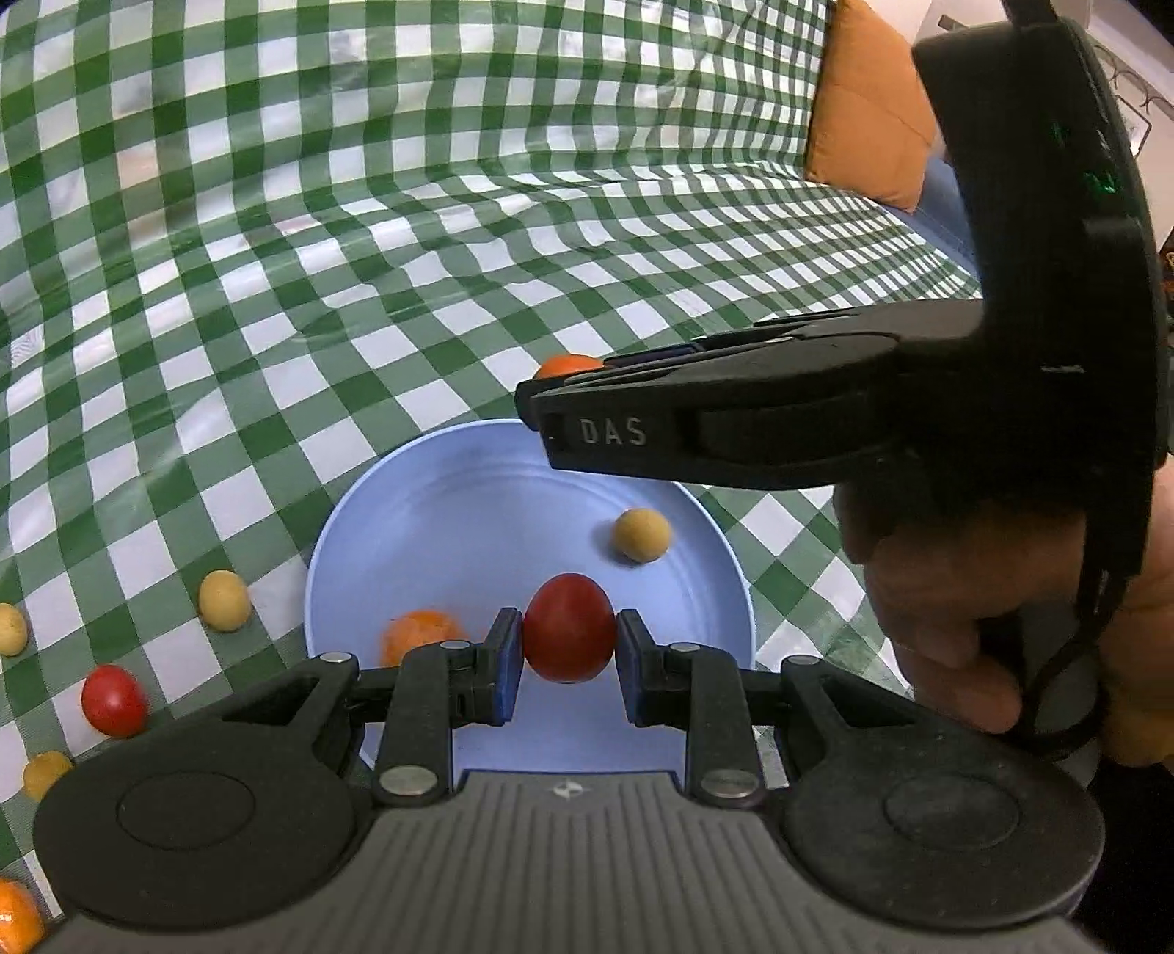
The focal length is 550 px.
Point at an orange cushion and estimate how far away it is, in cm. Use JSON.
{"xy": [866, 111], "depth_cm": 75.7}
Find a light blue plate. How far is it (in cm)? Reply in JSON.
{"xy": [456, 514], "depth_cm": 26.0}
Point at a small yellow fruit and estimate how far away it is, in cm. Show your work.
Pixel: (643, 534)
Edges: (611, 535), (671, 535)
Size in the image = 671 - 611 = 60 px
Physical size ≈ 2.9 cm
Depth = focal length · physical size / size in the image = 550 · 2.9 / 60 = 26.6 cm
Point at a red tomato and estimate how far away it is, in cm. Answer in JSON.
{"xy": [569, 628], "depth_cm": 13.6}
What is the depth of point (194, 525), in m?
0.220
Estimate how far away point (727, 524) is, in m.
0.307
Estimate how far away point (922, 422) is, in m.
0.082
